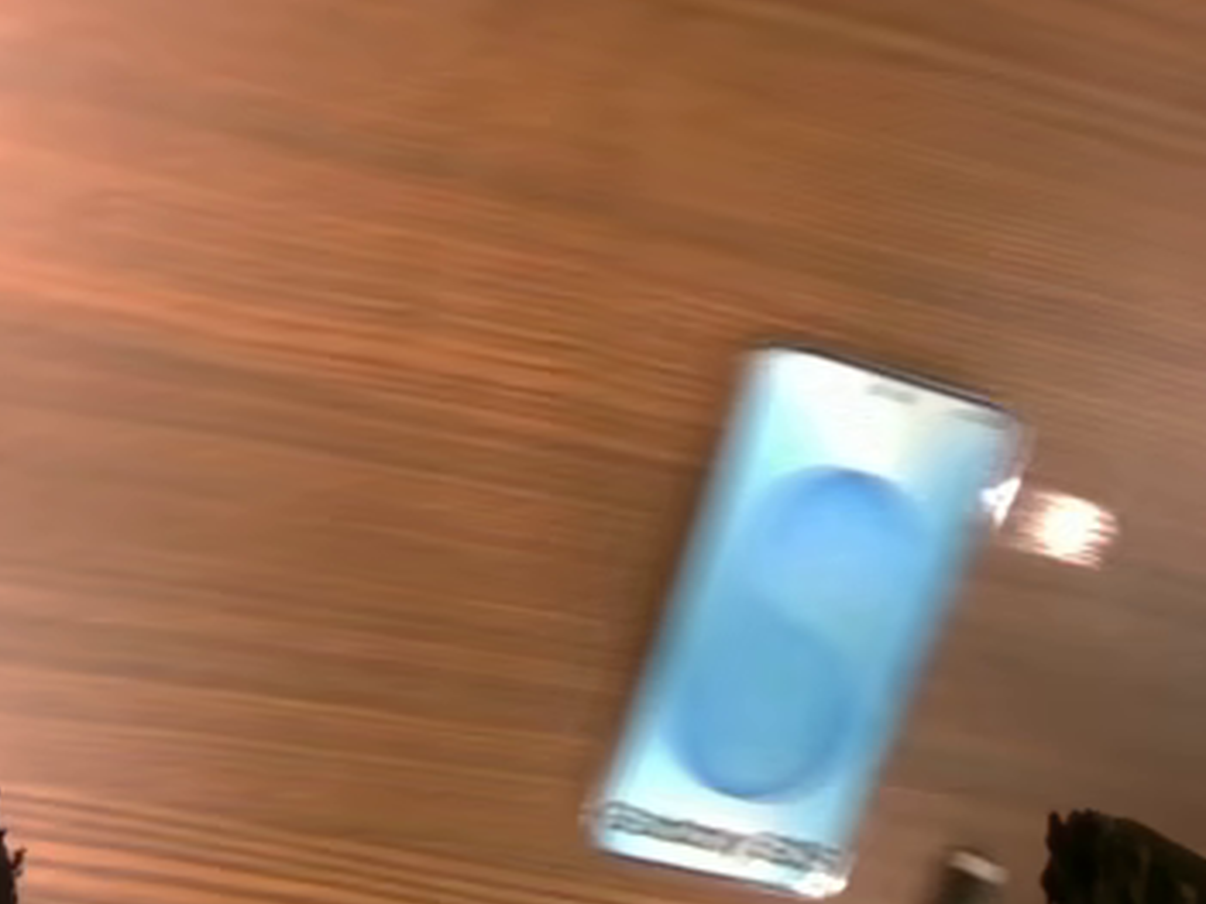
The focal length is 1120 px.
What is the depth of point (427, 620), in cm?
28.8
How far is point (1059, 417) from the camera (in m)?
0.30
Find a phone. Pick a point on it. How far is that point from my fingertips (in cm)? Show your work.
Where the fingertips would meet: at (541, 869), depth: about 9.5 cm
Phone: at (867, 476), depth: about 29.2 cm
Forward = object depth - fingertip depth = 29.2 - 9.5 = 19.7 cm
Right of the fingertips: about 8.4 cm
Down from the fingertips: about -3.4 cm
Straight-line distance = sqrt(forward^2 + right^2 + down^2) = sqrt(19.7^2 + 8.4^2 + (-3.4)^2) = 21.7 cm
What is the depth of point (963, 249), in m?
0.28
